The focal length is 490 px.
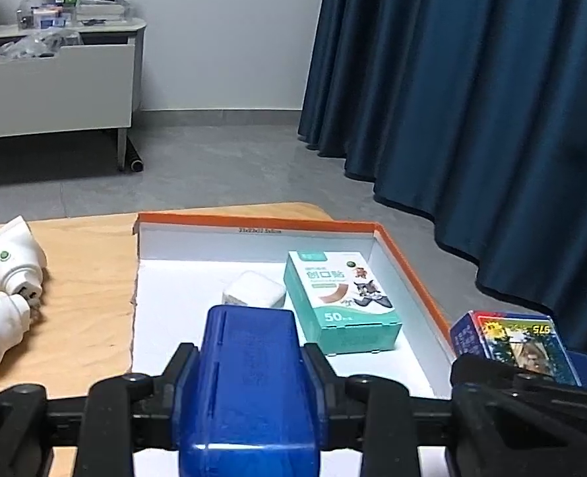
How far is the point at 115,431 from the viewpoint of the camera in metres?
0.076

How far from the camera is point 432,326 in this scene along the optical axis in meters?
0.360

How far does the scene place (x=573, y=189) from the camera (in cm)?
97.9

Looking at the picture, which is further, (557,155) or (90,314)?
(557,155)

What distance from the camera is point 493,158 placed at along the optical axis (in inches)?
45.74

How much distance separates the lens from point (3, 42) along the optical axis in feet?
3.404

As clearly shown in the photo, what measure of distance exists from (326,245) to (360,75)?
1.304m

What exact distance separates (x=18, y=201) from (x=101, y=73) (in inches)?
16.22

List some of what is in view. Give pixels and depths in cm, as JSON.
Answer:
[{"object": "blue box", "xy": [250, 406], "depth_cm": 10.9}]

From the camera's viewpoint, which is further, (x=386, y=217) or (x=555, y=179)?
(x=386, y=217)

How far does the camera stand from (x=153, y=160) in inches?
59.36

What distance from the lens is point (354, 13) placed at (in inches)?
58.64

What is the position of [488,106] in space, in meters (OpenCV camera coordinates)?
(0.493, -0.328, 1.130)

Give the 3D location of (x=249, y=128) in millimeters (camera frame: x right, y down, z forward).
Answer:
(-171, -437, 1904)

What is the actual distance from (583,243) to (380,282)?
785 millimetres

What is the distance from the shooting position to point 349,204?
4.844ft

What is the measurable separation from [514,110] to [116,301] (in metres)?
1.052

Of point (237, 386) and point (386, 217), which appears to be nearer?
point (237, 386)
